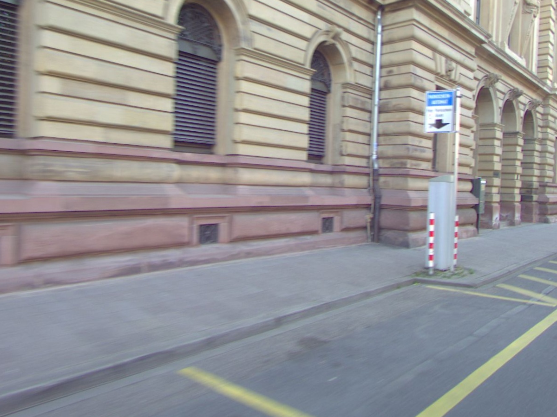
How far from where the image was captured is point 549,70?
21.6 m

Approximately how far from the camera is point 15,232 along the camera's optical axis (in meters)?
5.09

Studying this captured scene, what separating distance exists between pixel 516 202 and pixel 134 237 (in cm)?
1688

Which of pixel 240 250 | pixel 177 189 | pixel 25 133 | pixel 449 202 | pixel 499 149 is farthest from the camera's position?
pixel 499 149

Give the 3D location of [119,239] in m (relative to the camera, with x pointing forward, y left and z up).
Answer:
(6.07, 2.15, -0.40)

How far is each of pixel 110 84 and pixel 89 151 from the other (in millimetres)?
977

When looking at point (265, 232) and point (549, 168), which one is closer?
point (265, 232)

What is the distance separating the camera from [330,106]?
10.7 metres

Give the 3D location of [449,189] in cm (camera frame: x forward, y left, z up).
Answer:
(1260, -447, 50)

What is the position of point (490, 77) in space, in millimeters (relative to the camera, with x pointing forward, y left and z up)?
(15582, -6887, 4130)

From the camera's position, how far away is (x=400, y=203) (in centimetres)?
1101

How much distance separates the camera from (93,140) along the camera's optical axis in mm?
5899

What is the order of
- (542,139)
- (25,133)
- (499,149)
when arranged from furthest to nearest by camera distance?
(542,139) > (499,149) > (25,133)

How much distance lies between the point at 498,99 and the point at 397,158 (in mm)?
7479

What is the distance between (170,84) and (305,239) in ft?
13.4

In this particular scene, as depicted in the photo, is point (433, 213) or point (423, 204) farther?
point (423, 204)

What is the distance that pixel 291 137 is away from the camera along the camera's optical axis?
29.5 ft

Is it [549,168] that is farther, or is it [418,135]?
[549,168]

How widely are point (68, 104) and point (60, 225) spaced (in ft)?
4.79

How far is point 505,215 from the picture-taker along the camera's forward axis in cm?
1913

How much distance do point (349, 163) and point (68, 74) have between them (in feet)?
22.3

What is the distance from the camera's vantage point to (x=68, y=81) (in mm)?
5557

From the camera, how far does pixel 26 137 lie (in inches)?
216
